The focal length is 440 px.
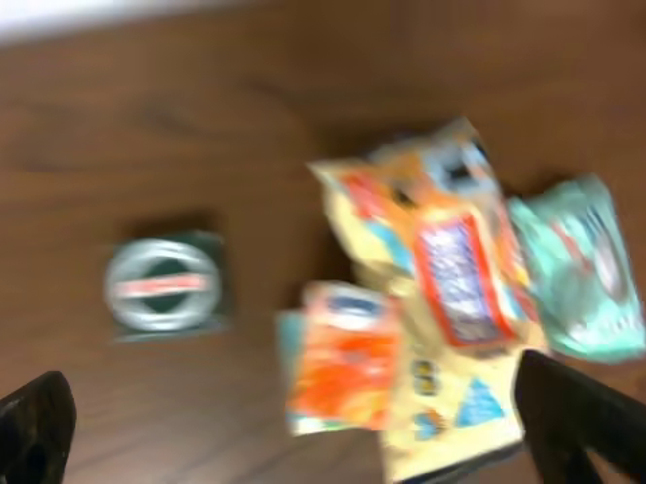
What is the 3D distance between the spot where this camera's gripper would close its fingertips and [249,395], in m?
0.214

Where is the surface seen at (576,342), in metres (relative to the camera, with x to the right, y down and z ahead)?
(0.154, 0.061, 0.281)

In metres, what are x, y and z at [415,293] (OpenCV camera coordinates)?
(0.057, 0.032, 0.279)

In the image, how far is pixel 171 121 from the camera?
1.010 feet

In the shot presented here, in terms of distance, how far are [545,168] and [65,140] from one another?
1.158ft

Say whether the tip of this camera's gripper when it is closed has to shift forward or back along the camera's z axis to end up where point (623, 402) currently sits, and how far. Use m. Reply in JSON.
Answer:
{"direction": "back", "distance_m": 0.021}

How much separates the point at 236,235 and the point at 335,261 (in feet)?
0.238

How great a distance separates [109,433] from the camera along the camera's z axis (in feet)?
0.909

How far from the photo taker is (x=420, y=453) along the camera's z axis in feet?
0.859

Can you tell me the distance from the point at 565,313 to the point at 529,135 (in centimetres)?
13.7

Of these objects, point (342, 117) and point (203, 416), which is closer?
point (203, 416)

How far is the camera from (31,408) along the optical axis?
0.248ft

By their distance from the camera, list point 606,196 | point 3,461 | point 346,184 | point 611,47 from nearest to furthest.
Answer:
1. point 3,461
2. point 346,184
3. point 606,196
4. point 611,47

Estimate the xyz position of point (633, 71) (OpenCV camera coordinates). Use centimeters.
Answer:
(23.9, -13.2, 35.9)

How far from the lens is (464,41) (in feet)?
1.132

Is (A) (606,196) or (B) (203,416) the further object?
(A) (606,196)

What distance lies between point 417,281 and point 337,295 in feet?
0.190

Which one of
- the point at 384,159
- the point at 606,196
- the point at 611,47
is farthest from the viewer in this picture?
the point at 611,47

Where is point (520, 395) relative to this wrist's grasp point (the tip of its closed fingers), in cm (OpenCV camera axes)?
(5.1, -0.1, 0.3)

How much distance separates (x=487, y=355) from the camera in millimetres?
268

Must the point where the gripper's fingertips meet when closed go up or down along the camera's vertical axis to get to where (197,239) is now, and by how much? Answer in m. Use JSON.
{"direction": "up", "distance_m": 0.036}

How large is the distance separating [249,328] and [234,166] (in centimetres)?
11.6

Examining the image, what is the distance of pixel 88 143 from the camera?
0.298 m

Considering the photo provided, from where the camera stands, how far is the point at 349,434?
298mm

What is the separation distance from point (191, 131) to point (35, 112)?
0.114 metres

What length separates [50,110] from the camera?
11.70 inches

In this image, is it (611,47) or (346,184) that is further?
(611,47)
